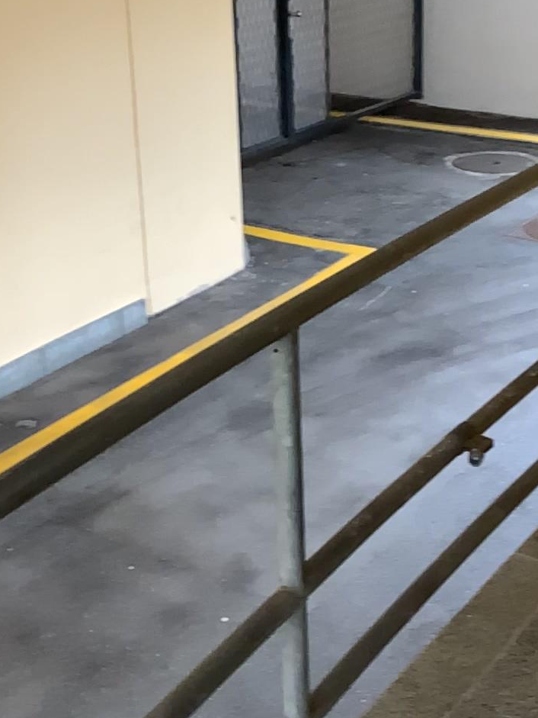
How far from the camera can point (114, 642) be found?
408cm

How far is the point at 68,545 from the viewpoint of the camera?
4.61 m

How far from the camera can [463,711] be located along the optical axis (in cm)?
236

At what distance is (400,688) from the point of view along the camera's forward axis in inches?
95.8

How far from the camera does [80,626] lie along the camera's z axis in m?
4.16

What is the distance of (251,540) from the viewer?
469cm

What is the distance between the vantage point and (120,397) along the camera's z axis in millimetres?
1473

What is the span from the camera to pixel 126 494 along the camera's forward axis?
5.01 m

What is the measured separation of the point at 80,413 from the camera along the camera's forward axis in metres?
1.40
